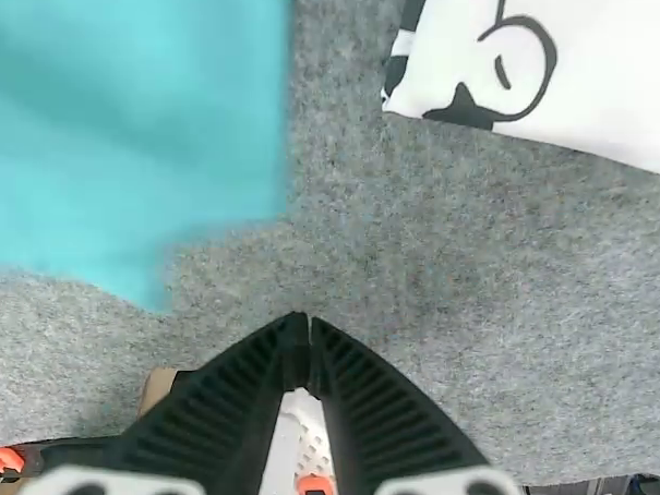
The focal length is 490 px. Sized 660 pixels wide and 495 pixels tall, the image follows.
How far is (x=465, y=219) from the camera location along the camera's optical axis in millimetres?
188

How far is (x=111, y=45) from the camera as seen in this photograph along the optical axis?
6.33 inches

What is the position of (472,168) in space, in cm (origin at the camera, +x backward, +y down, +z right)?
(-17.6, -2.9, 5.2)

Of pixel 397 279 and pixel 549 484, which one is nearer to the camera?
pixel 397 279

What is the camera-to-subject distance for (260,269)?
21.1 cm

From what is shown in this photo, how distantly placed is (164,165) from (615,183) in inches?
6.50

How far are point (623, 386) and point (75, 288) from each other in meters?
0.259

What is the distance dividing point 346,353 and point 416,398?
23mm

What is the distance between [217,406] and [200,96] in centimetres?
11.3

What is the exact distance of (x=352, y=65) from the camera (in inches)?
6.30

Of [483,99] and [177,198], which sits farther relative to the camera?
[177,198]

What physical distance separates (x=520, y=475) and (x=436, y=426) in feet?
0.720

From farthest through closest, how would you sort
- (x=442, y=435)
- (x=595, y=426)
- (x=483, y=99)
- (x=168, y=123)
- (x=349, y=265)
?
(x=595, y=426)
(x=349, y=265)
(x=168, y=123)
(x=483, y=99)
(x=442, y=435)

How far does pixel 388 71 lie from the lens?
148 mm

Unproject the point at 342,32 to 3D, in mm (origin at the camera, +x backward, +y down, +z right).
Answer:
(-154, -67, 4)

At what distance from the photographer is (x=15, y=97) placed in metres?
0.173

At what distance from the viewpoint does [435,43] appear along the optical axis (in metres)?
0.136

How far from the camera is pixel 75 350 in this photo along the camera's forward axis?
0.253 metres

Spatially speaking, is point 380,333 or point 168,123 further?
point 380,333

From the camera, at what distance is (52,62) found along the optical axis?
0.165 m

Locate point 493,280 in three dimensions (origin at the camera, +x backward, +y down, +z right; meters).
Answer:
(-0.203, 0.014, 0.068)

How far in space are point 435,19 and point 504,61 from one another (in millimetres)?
23

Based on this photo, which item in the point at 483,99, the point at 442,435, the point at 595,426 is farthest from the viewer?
the point at 595,426
